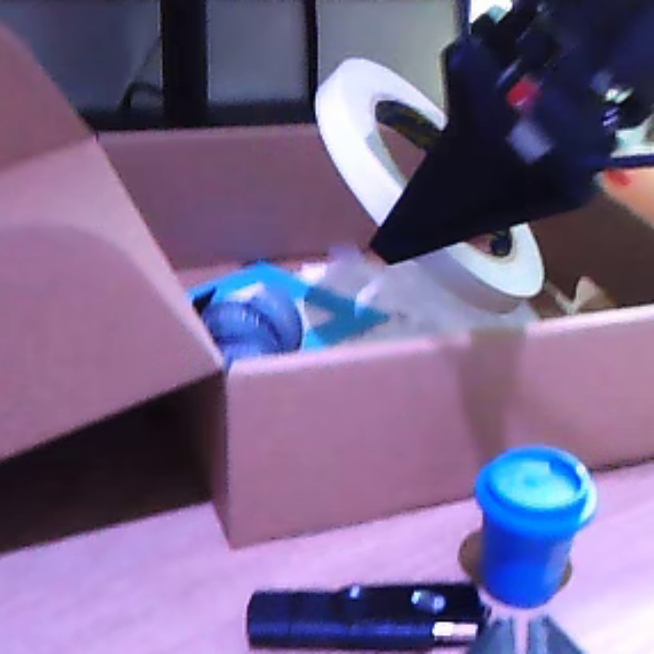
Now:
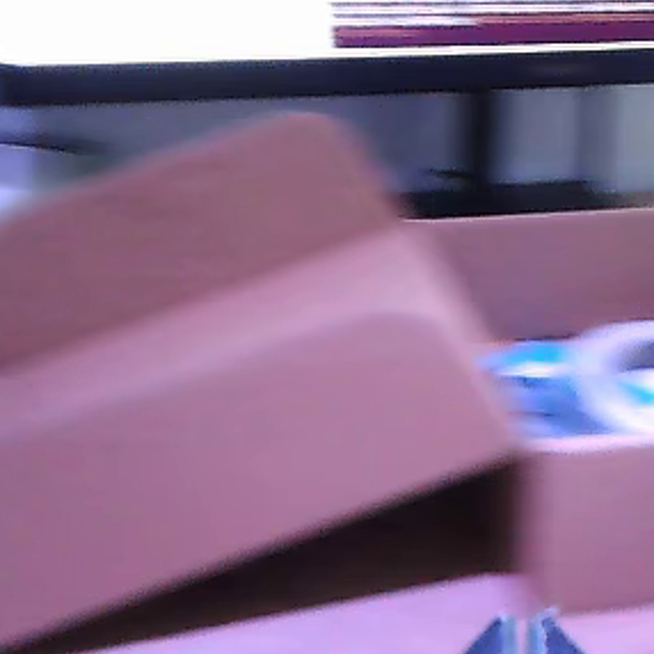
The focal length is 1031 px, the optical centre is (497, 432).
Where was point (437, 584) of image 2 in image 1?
[136, 521]
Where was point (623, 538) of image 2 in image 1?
[328, 457]
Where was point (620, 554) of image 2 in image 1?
[328, 474]
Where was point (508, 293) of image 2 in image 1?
[219, 215]
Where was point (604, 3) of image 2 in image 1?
out of view
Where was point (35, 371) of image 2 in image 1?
out of view
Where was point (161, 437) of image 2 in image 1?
out of view
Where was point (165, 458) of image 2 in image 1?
out of view
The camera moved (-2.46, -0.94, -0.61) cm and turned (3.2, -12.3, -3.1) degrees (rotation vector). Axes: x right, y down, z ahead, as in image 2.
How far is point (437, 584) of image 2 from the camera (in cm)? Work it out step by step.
In image 1: (136, 521)
Lens distortion: small
Without the rotation = (136, 521) rotated by (-3.2, 12.3, 3.1) degrees = (364, 561)
Shift in x = 364 - 437 = -73 px
Pixels from centre = 364 - 497 = -133 px
Depth = (focal length · move right - pixels from centre · move ahead) / shift = (1031 · (-2.46) - (-133) · (-0.61)) / (-73) = (-2536.26 - 81.13) / (-73) = -2617.39 / (-73) = 35.9 cm
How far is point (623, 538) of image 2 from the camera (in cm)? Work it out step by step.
In image 1: (328, 457)
Lens distortion: small
Without the rotation = (328, 457) rotated by (-3.2, 12.3, 3.1) degrees = (548, 511)
Shift in x = 548 - 623 = -75 px
Pixels from centre = 548 - 497 = 51 px
Depth = (focal length · move right - pixels from centre · move ahead) / shift = (1031 · (-2.46) - 51 · (-0.61)) / (-75) = (-2536.26 - (-31.11)) / (-75) = -2505.15 / (-75) = 33.4 cm
